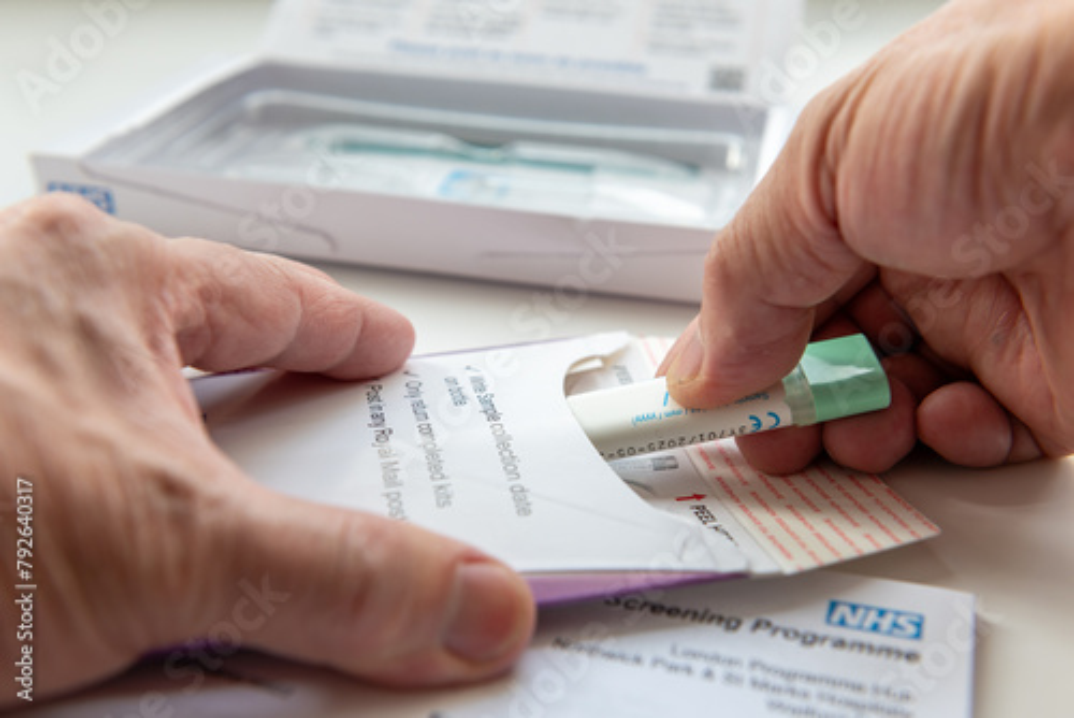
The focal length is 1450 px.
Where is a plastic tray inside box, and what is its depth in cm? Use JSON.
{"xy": [458, 151], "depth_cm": 42.2}
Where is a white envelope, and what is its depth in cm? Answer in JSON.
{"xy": [535, 469], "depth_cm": 25.8}
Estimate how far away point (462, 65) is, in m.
0.44
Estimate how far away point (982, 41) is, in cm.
23.3
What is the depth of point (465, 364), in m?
0.29
